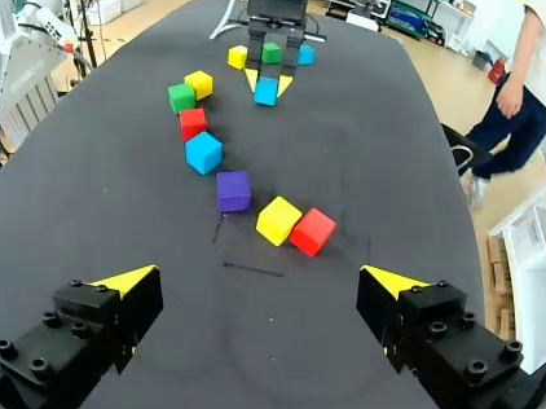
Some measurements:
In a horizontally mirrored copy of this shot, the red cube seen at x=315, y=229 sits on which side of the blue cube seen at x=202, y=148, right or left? left
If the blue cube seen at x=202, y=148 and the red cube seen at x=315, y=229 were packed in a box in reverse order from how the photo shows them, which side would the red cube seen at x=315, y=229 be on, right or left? left
